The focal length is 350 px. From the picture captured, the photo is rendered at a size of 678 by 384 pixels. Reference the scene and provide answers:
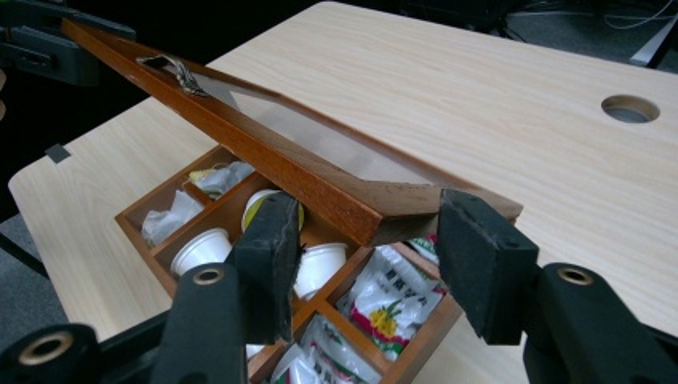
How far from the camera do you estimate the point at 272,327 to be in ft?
0.232

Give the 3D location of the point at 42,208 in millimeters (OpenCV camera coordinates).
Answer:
(-343, 20, 399)

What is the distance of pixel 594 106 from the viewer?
373 millimetres

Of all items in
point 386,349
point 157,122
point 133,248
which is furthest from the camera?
point 157,122

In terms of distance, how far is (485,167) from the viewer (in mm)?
340

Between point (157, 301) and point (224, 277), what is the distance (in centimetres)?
28.0

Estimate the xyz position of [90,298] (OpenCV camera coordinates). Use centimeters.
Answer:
(-22.2, 9.6, 30.8)

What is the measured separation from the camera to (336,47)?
1.786 ft

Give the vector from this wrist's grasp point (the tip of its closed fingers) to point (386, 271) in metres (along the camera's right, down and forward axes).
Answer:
(0.023, 0.046, 0.118)

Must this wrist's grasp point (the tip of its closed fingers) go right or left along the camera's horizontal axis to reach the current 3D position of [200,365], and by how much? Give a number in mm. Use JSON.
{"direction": "left", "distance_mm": 27}

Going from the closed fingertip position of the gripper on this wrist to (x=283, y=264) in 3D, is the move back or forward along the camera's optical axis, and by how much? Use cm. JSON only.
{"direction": "back", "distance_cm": 3.8}

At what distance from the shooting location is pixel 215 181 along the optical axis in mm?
304

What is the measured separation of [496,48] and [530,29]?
152.7 centimetres

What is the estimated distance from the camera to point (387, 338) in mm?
207

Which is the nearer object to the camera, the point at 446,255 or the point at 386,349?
the point at 446,255

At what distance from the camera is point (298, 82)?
1.615 feet

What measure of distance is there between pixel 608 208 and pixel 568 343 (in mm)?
307

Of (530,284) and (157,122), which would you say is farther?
(157,122)

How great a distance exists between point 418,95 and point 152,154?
340mm

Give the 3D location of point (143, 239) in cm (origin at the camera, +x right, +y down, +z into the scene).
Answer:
(-16.0, 3.9, 28.3)

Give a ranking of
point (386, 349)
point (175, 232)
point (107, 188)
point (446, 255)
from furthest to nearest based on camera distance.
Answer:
1. point (107, 188)
2. point (175, 232)
3. point (386, 349)
4. point (446, 255)

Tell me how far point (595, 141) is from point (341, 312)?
30.3 centimetres

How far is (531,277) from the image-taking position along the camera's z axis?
67mm

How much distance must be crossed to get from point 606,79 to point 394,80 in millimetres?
246

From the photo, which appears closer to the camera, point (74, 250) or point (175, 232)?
point (175, 232)

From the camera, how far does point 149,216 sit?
1.025ft

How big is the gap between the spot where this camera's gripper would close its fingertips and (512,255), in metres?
0.053
